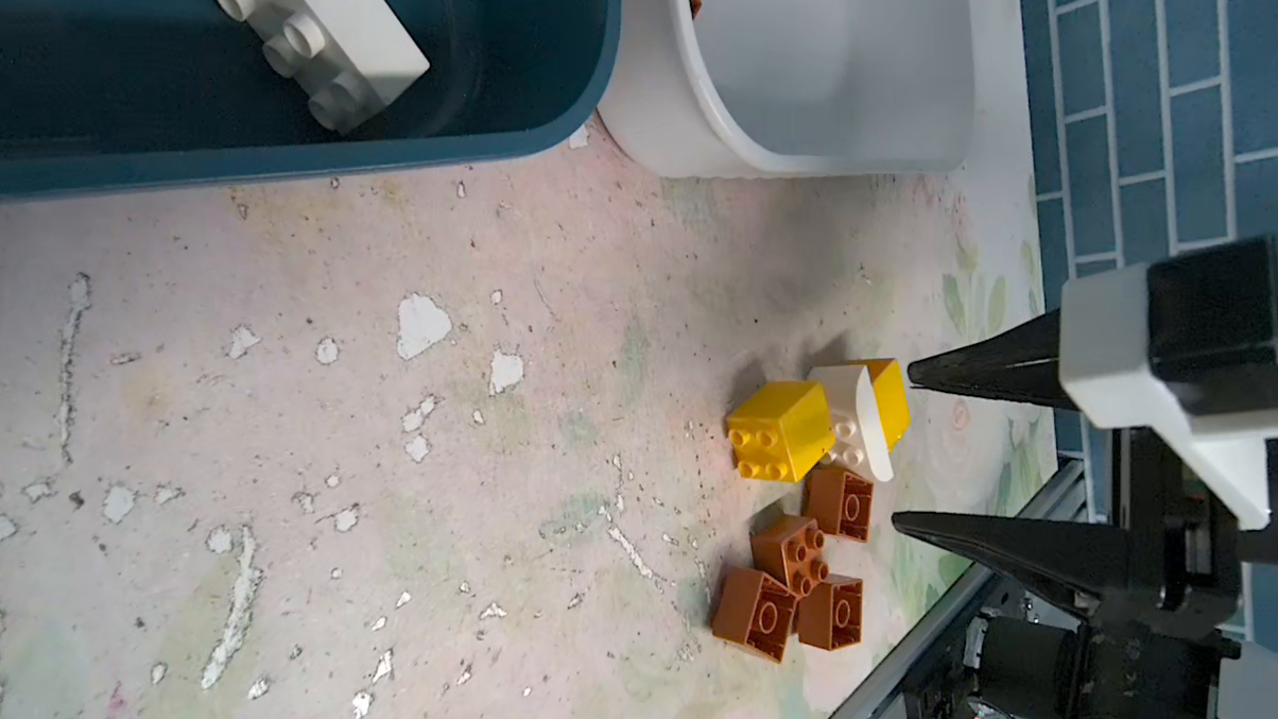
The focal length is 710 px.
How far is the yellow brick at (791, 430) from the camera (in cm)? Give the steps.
Physical size ≈ 4.9 cm
Opposite edges: (728, 439), (830, 425)
Size in pixels = √((830 - 728)² + (439 - 425)²) = 103 px
Depth = focal length × physical size / size in pixels = 710 × 4.9 / 103 = 33.8 cm
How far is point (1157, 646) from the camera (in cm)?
39.9
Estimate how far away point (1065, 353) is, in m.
0.171
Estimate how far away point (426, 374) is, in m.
0.236
